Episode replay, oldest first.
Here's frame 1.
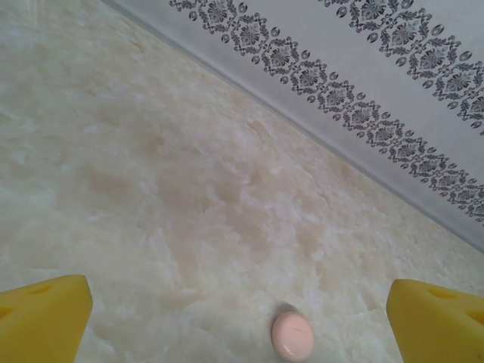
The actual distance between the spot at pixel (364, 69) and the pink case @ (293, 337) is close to 15.8 inches.
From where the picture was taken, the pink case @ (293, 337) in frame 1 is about 12.4 inches away.
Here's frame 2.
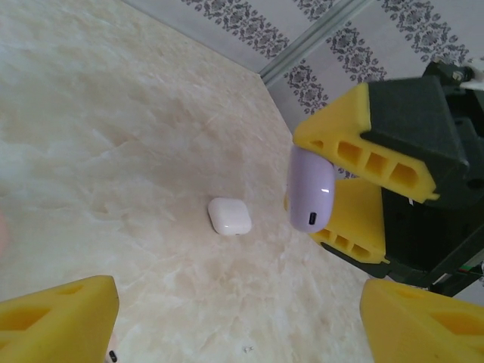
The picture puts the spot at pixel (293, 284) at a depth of 15.6 inches.
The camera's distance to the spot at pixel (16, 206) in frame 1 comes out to 10.3 inches.
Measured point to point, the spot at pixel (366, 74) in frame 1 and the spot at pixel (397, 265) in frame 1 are 12.5 inches apart.
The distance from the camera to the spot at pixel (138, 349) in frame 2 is 8.2 inches.
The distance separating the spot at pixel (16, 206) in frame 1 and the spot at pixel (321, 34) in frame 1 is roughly 17.5 inches.
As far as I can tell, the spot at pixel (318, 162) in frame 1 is 20.5 inches from the camera.
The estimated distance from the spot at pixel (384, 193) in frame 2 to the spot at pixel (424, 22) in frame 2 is 24.8 inches.
